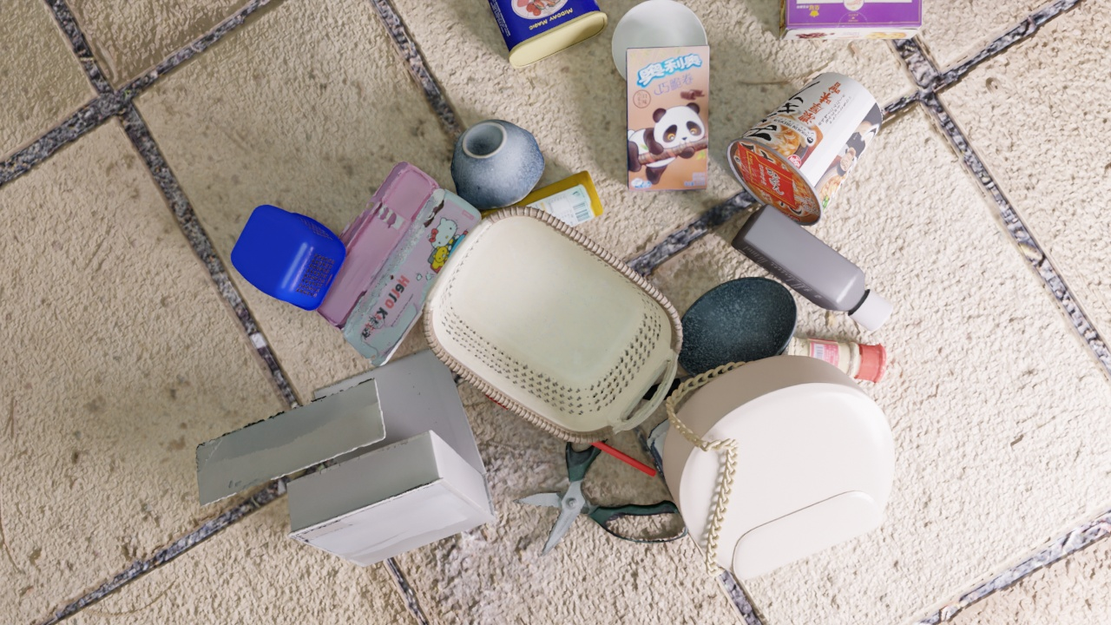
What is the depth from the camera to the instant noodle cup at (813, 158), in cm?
83.4
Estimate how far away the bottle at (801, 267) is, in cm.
84.4
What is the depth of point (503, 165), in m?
0.843
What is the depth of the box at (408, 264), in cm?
88.1
